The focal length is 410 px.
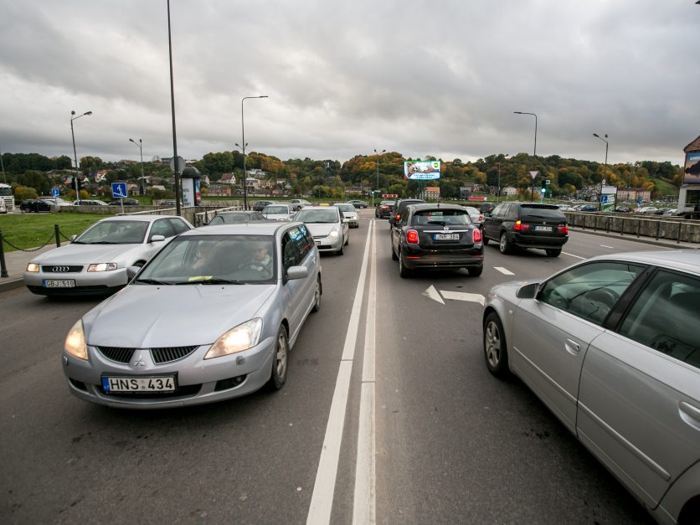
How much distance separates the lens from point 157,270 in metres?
4.44

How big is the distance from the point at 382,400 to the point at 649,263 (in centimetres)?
225

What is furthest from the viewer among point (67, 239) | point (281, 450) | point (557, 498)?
point (67, 239)

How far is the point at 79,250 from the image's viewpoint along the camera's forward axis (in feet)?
24.4

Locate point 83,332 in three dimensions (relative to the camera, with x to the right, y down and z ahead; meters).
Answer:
(-2.17, 0.57, 3.29)

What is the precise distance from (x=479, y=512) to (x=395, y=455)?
68 cm

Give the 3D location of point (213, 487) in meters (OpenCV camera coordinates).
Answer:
(-0.84, 1.39, 2.52)

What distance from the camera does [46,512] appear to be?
231cm

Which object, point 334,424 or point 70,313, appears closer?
point 334,424

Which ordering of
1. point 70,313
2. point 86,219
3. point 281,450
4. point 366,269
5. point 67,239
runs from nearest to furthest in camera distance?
1. point 281,450
2. point 70,313
3. point 366,269
4. point 67,239
5. point 86,219

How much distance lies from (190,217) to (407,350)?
2650 centimetres

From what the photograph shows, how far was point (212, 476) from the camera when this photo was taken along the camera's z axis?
2.63m

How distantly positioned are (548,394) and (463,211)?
268 inches

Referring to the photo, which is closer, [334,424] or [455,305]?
[334,424]

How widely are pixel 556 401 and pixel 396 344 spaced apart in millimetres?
2380

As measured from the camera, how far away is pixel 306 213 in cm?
1487

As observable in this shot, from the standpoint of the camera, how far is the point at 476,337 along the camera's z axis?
5.32m

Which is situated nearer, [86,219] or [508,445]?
[508,445]

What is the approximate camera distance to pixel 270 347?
3493 mm

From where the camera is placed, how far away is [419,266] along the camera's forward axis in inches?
349

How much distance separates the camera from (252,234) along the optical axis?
4.88 m

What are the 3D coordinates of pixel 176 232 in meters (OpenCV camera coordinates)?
(-3.97, -0.68, 9.30)

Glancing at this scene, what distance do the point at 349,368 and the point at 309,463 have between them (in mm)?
1627
